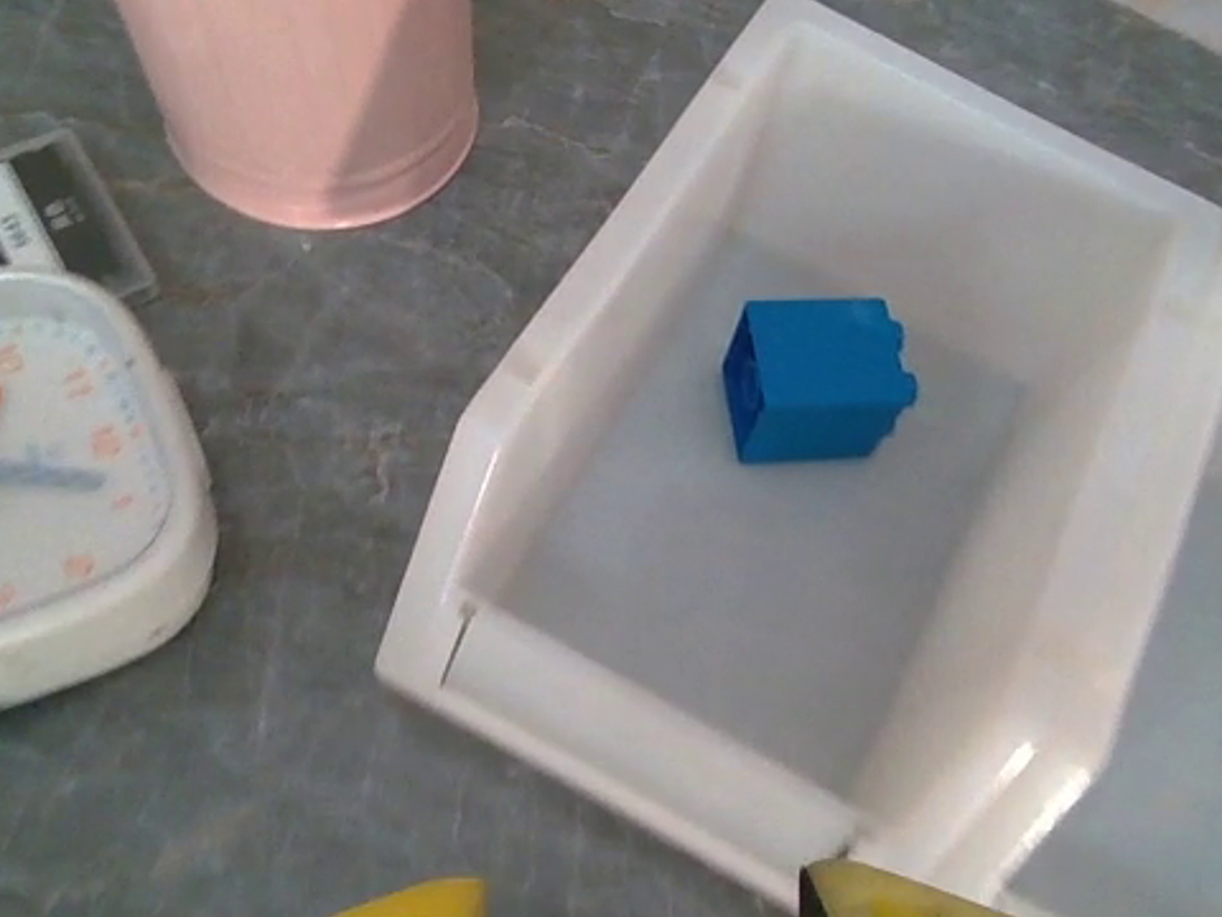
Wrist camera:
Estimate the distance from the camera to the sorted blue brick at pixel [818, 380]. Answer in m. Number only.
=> 0.251
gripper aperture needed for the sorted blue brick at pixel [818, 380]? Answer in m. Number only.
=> 0.051
